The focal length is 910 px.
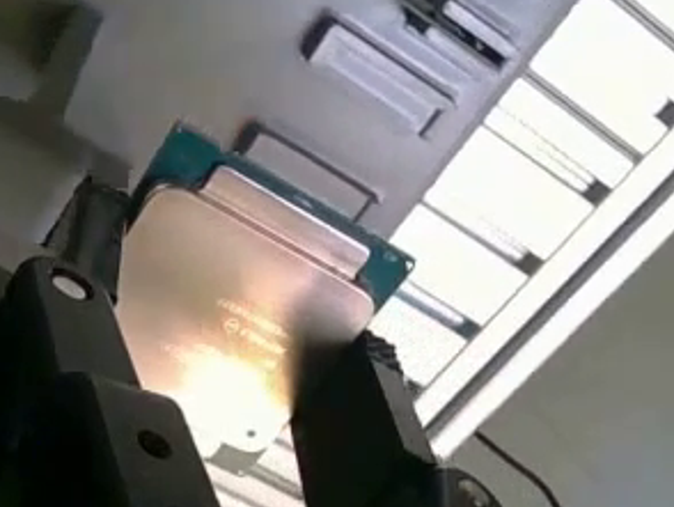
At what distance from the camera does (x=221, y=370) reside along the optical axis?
14.7 cm

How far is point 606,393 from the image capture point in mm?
1505

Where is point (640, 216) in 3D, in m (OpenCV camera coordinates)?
(0.127, -0.014, 0.409)

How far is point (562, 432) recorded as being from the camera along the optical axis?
153.4 cm

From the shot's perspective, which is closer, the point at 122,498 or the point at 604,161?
the point at 122,498

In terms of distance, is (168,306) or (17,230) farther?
(17,230)

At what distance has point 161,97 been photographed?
34.6 cm

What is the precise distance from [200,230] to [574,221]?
295 millimetres

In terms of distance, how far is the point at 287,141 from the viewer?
359 mm

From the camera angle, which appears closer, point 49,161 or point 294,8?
point 49,161

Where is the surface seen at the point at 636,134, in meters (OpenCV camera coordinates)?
(0.118, -0.047, 0.391)

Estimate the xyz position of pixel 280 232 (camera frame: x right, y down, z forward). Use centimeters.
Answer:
(-0.9, -0.3, 13.8)

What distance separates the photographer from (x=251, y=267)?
14.0cm

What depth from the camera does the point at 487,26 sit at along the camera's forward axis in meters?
0.334

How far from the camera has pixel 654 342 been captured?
1471mm

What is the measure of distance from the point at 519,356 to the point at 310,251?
0.306m

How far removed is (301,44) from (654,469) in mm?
1435

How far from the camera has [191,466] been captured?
0.272ft

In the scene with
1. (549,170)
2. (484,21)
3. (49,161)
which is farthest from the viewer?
(549,170)

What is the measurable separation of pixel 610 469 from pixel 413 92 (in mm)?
1373

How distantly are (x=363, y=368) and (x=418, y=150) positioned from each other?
0.764ft

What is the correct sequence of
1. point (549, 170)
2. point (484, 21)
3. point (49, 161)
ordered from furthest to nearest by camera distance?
point (549, 170) > point (484, 21) > point (49, 161)

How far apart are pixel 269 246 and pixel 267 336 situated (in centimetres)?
1.6
